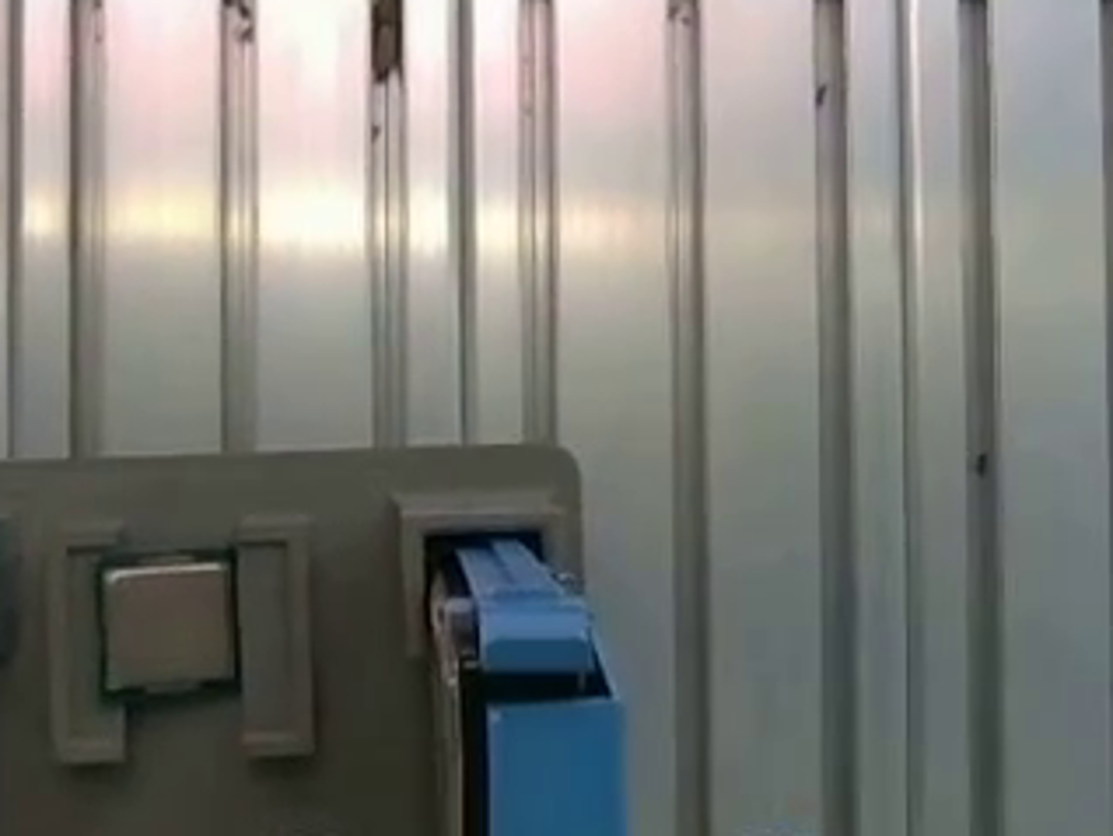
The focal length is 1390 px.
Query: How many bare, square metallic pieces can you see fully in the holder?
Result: Just one
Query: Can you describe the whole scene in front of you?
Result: I see a grey plastic holder with a square, metallic-looking piece set into it and a bright blue part in a slot beside it. Behind and beneath the holder is a shiny metal surface with long parallel grooves, catching a warm glow of light near the top.
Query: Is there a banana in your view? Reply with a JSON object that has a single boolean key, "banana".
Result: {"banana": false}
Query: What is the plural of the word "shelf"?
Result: Shelves
Query: the small square silver chip at [162, 627] broader than 2.8 inches
Result: No
